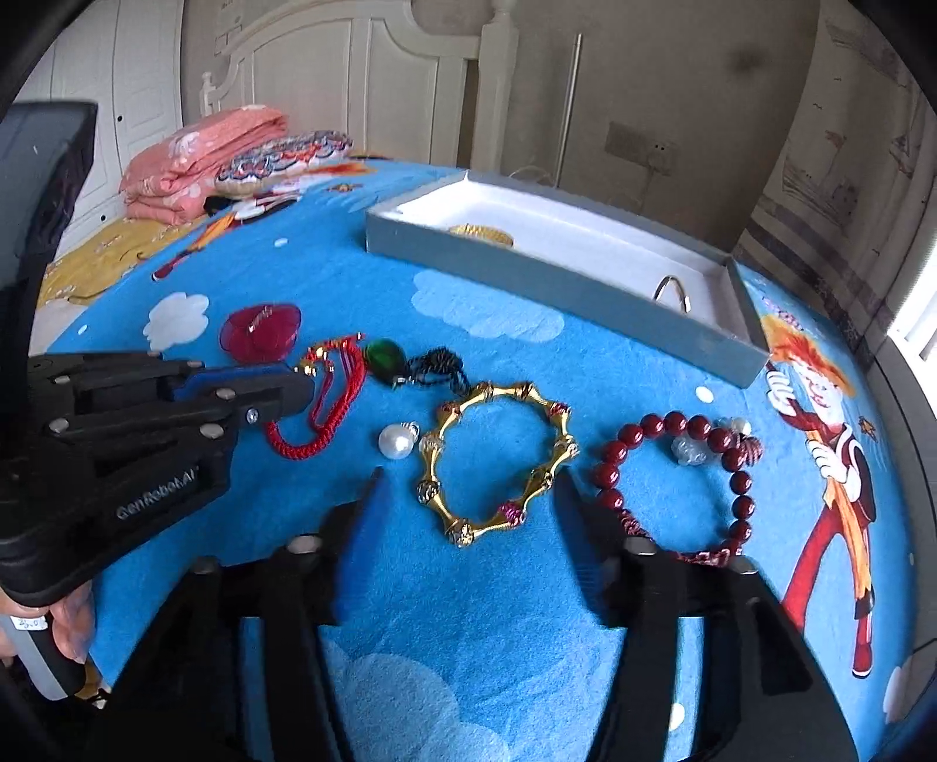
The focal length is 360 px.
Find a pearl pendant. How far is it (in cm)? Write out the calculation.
Pixel: (398, 438)
Opposite edges: (377, 443), (416, 439)
Size in the image = √((416 − 377)² + (443 − 439)²) = 39 px
Actual size ≈ 1.6 cm
Distance = focal length × actual size / size in the image = 360 × 1.6 / 39 = 14.8 cm
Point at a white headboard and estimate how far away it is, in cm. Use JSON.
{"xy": [382, 99], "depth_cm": 77.8}
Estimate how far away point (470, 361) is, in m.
0.18
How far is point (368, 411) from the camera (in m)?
0.15
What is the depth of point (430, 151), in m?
0.85
